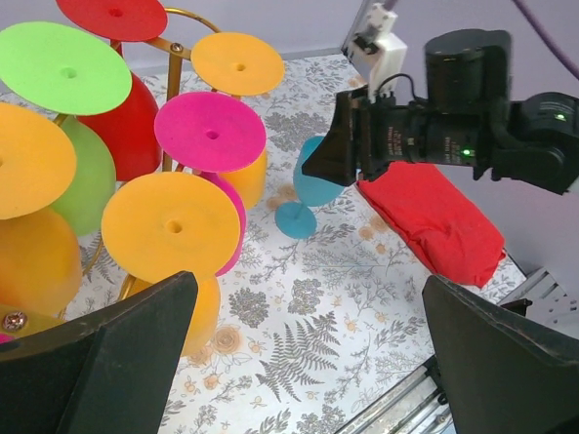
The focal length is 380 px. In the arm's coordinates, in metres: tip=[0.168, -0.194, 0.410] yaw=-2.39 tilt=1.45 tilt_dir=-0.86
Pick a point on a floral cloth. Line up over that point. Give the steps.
Floral cloth: pixel (322, 328)
Going straight down, the gripper lands at: (200, 413)
Error right in the image: about 0.163 m
Error up in the image: about 0.127 m
Image right, in the arm's axes = (cos(yaw), sin(yaw)) = (cos(-2.39), sin(-2.39)) = (-0.731, -0.683)
Image up, in the arm's axes = (-sin(yaw), cos(yaw)) = (0.683, -0.731)
Move = error right * image right + error up * image up = 0.163 * (-0.731, -0.683) + 0.127 * (0.683, -0.731) = (-0.032, -0.204) m
Goal = tip + move = (0.168, -0.194) + (-0.032, -0.204) = (0.136, -0.398) m
Length of the move = sqrt((-0.032)^2 + (-0.204)^2) = 0.206 m
Already lined up (within 0.02 m)? 0.206 >= 0.02, so no
